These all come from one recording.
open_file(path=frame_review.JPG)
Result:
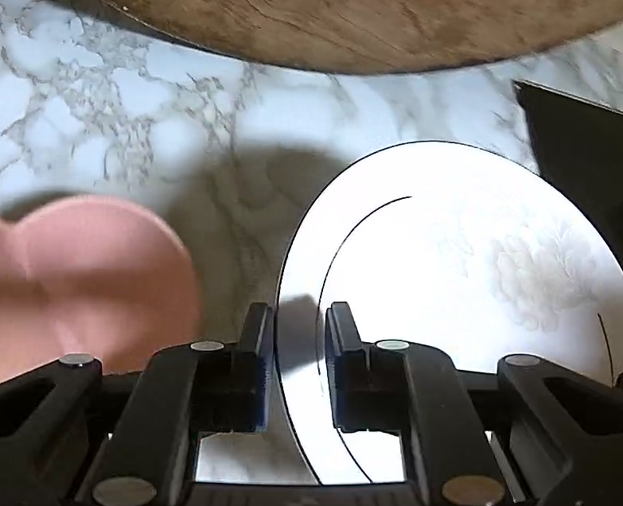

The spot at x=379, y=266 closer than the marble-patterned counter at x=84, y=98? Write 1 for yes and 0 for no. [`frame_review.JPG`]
1
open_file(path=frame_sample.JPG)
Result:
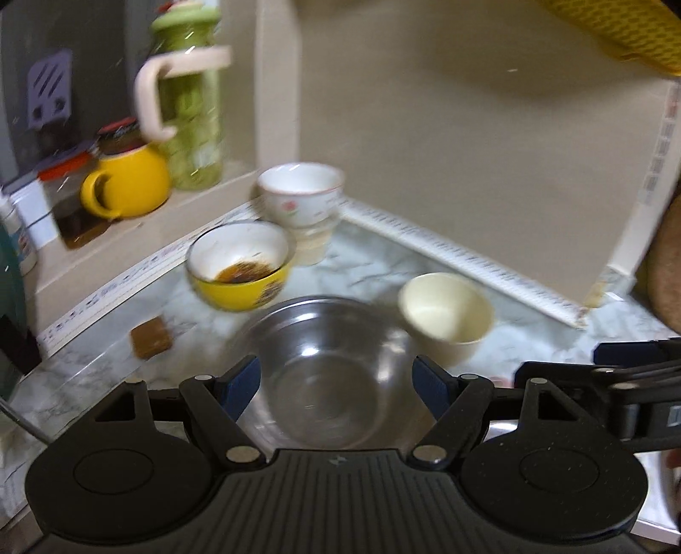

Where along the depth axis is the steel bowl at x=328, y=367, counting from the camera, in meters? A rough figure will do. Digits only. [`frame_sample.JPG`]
0.34
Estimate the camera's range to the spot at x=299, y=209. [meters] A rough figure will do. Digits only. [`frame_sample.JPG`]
0.39
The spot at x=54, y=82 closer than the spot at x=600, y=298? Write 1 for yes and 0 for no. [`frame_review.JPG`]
0
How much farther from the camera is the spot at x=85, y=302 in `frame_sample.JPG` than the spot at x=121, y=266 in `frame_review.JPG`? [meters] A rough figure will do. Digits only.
0.07
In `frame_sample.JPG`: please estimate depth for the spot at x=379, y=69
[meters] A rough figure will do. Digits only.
0.33
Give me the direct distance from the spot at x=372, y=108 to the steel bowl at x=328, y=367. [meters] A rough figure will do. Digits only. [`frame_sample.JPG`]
0.32
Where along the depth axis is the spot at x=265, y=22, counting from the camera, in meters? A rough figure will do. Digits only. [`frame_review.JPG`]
0.27
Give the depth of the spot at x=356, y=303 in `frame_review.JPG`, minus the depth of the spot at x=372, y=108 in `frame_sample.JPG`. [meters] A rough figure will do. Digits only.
-0.19
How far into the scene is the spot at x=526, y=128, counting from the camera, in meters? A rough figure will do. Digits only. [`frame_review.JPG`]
0.37
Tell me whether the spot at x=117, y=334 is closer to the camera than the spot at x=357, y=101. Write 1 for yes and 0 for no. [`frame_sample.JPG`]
1
